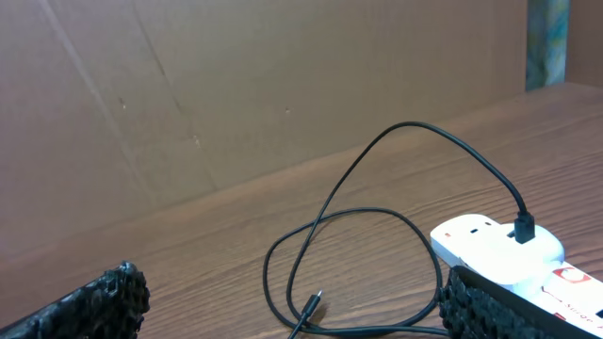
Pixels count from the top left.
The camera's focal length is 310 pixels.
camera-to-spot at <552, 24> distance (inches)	24
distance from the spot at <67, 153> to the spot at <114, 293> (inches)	27
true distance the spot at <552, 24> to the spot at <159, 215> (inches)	36
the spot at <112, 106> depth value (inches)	23
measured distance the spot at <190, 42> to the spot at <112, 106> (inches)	8
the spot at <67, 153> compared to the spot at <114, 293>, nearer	spot at <114, 293>
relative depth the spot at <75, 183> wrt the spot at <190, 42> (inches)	3
